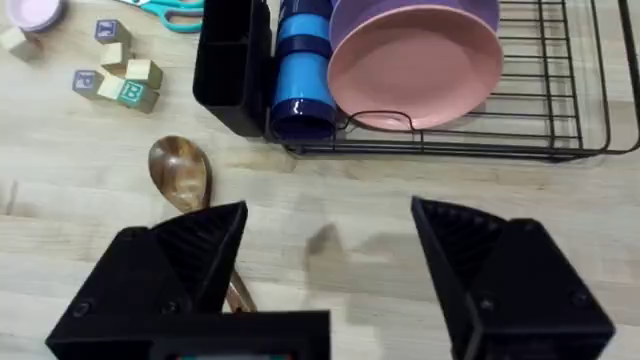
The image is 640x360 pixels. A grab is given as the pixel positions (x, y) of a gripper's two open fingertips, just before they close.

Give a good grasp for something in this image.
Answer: [[132, 116], [164, 64]]

